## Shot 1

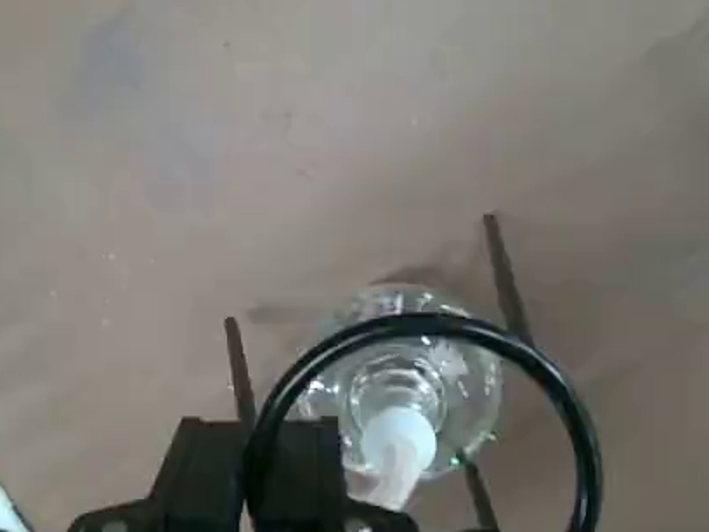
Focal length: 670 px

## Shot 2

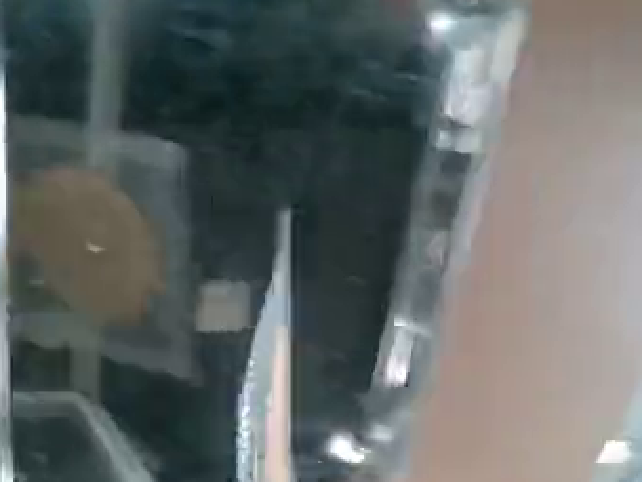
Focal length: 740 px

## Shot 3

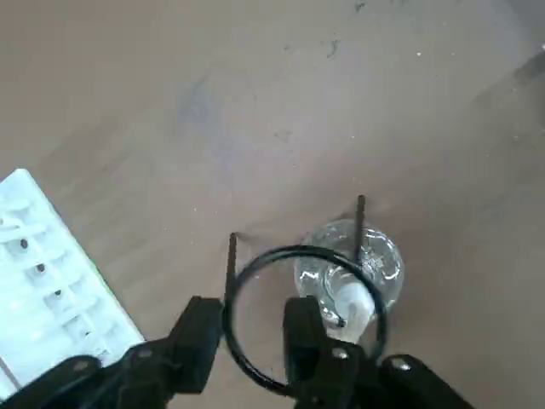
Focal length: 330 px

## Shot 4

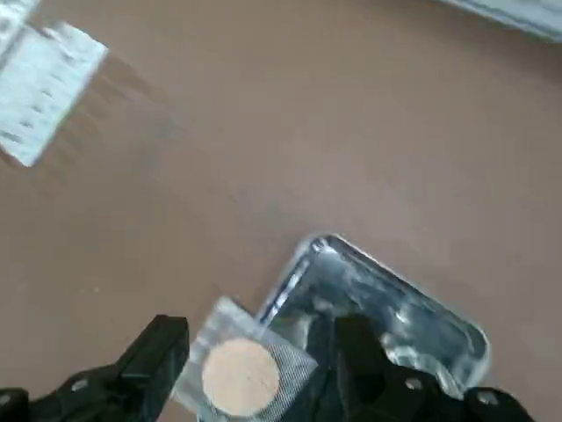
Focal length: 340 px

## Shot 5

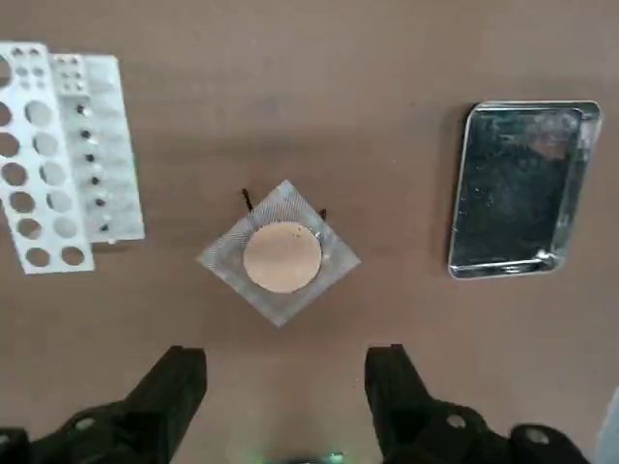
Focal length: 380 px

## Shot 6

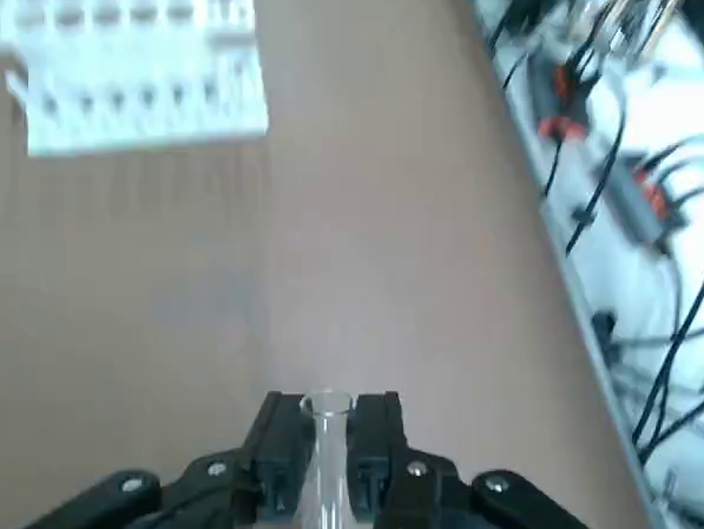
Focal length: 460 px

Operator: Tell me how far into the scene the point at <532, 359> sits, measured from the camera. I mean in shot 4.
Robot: From where the picture was taken, the point at <532, 359> is about 313 mm away.
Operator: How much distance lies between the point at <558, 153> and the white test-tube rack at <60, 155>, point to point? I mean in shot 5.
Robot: The estimated distance from the white test-tube rack at <60, 155> to the point at <558, 153> is 639 mm.
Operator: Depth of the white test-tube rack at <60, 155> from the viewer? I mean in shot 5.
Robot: The white test-tube rack at <60, 155> sits 358 mm from the camera.
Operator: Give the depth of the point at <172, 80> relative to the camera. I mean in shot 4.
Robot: The range from the camera to the point at <172, 80> is 474 mm.
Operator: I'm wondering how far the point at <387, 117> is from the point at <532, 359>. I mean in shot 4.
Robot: The vector from the point at <532, 359> to the point at <387, 117> has a length of 279 mm.
